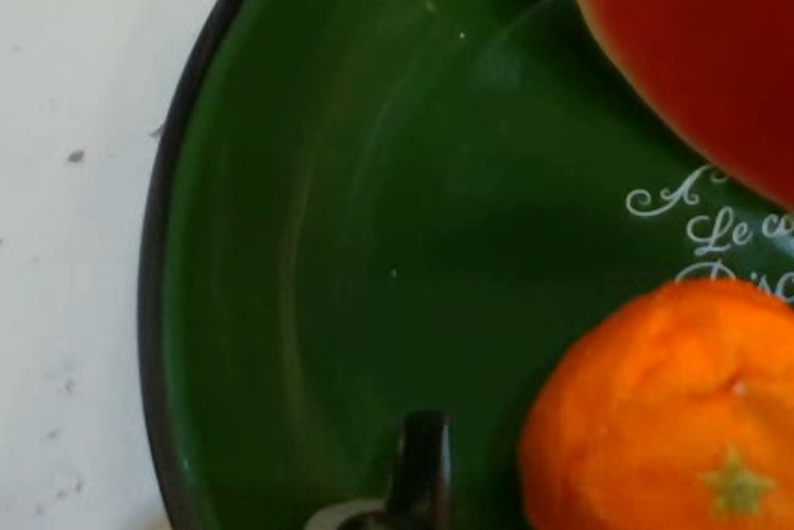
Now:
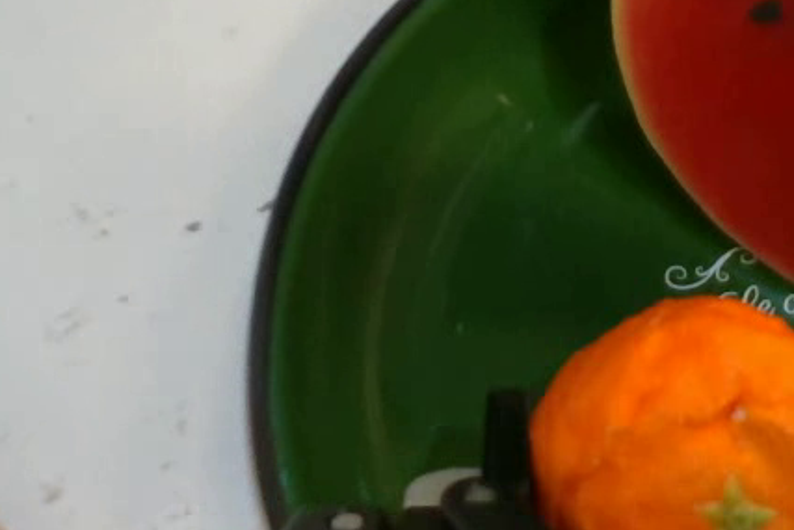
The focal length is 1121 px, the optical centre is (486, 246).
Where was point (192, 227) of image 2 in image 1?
[73, 158]
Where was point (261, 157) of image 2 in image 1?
[152, 76]
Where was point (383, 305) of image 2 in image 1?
[299, 244]
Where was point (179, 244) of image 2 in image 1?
[58, 179]
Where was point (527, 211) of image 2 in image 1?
[463, 129]
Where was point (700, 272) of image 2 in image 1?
[665, 195]
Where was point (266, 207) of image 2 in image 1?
[158, 133]
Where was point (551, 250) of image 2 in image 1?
[492, 173]
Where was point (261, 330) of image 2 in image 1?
[148, 276]
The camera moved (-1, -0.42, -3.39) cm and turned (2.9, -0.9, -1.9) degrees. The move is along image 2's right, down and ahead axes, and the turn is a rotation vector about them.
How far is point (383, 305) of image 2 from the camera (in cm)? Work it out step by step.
Same point in image 1: (299, 244)
Lens distortion: small
Corrected for the turn = (299, 244) rotated by (-2.9, 0.9, 1.9) degrees = (316, 295)
Shift in x = 316 - 383 = -67 px
Pixels from centre = 316 - 486 = -170 px
Depth = (focal length × move right - pixels from centre × move ahead) / shift = (1121 × (-1) - (-170) × (-3.39)) / (-67) = (-1121 - 576.3) / (-67) = -1697.3 / (-67) = 25.3 cm
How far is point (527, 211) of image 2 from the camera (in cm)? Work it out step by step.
Same point in image 1: (463, 129)
Lens distortion: small
Corrected for the turn = (463, 129) rotated by (-2.9, 0.9, 1.9) degrees = (484, 186)
Shift in x = 484 - 527 = -43 px
Pixels from centre = 484 - 486 = -2 px
Depth = (focal length × move right - pixels from centre × move ahead) / shift = (1121 × (-1) - (-2) × (-3.39)) / (-43) = (-1121 - 6.78) / (-43) = -1127.78 / (-43) = 26.2 cm
